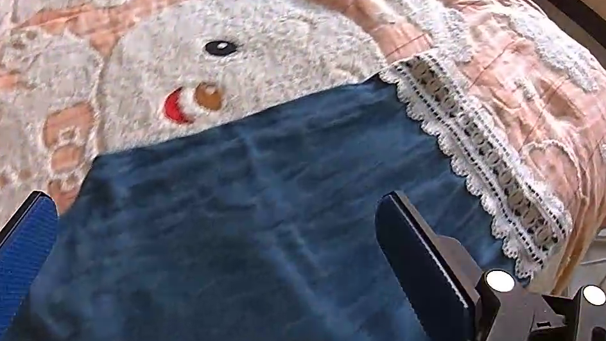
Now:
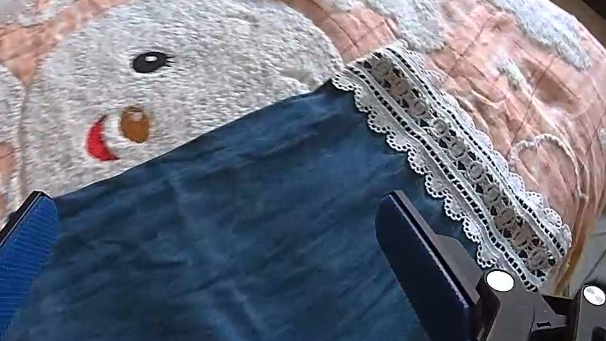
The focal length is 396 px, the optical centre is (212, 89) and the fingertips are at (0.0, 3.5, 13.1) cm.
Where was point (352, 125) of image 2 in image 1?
[394, 111]
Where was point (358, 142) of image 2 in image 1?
[399, 124]
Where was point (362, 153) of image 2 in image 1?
[401, 133]
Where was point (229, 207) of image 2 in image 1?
[294, 165]
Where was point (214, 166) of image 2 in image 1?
[283, 131]
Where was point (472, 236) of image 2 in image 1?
[488, 209]
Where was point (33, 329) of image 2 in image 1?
[107, 260]
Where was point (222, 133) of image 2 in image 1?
[287, 107]
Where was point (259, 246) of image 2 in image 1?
[317, 198]
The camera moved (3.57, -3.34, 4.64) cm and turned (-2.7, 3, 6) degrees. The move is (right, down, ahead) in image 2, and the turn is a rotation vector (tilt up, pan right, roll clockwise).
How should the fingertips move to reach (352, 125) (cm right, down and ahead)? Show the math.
Match in image 1: (394, 111)
Lens distortion: large, but it mostly cancels out here
With the camera's turn undone = (394, 111) rotated by (2.7, -3, -6) degrees = (370, 74)
Disparity in y = 74 - 125 = -51 px
Pixels from centre = 74 - 89 = -15 px
Depth = (focal length * move down - pixels from centre * move ahead) / disparity = (396 * (-3.34) - (-15) * 4.64) / (-51) = (-1322.64 - (-69.6)) / (-51) = -1253.04 / (-51) = 24.6 cm
Right of the camera ≈ 9.1 cm
Down from the camera ≈ 2.4 cm
Offset = (right, down, depth) - fingertips = (9.1, 2.4, 24.6) - (0.0, 3.5, 13.1) = (9.1, -1.1, 11.5) cm
Between the fingers? no
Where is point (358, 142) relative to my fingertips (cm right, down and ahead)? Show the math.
Match in image 1: (399, 124)
Lens distortion: large, but it mostly cancels out here
With the camera's turn undone = (399, 124) rotated by (2.7, -3, -6) degrees = (376, 87)
Disparity in y = 87 - 142 = -55 px
Pixels from centre = 87 - 89 = -2 px
Depth = (focal length * move down - pixels from centre * move ahead) / disparity = (396 * (-3.34) - (-2) * 4.64) / (-55) = (-1322.64 - (-9.28)) / (-55) = -1313.36 / (-55) = 23.9 cm
Right of the camera ≈ 9.2 cm
Down from the camera ≈ 3.4 cm
Offset = (right, down, depth) - fingertips = (9.2, 3.4, 23.9) - (0.0, 3.5, 13.1) = (9.2, -0.1, 10.8) cm
Between the fingers? no
